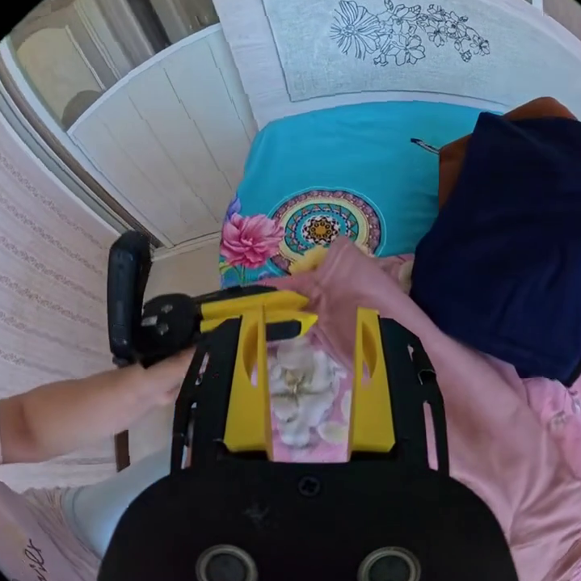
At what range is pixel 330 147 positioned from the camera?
1.183 ft

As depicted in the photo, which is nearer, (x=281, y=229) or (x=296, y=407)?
(x=296, y=407)

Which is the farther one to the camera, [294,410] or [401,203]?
[401,203]

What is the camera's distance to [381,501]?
35 millimetres

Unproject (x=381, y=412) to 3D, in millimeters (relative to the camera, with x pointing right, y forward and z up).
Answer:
(28, 62, -39)

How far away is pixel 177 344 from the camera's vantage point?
6.16 inches

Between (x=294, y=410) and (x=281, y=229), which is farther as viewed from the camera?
(x=281, y=229)

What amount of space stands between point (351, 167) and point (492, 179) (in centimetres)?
21.9

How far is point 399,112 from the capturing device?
0.37 m

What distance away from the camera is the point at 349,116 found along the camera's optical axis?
0.40 metres

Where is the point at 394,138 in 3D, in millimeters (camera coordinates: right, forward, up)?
(183, 337, 283)

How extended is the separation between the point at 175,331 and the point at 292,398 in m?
0.11

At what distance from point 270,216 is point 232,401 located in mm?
281

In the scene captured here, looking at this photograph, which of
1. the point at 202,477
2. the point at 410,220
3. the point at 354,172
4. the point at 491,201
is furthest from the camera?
the point at 354,172

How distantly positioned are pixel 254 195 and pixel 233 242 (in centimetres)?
8.8

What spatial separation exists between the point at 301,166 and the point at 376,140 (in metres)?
0.15

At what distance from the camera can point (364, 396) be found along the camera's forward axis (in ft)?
0.22

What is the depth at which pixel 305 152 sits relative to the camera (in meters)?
0.37

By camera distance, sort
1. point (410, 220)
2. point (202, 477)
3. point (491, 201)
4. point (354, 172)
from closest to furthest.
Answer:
point (202, 477)
point (491, 201)
point (410, 220)
point (354, 172)

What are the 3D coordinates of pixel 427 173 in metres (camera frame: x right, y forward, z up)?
(0.206, 0.284, 0.185)

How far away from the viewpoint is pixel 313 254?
0.26 meters

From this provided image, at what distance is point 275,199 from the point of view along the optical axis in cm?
32.9

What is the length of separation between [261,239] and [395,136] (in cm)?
31.8
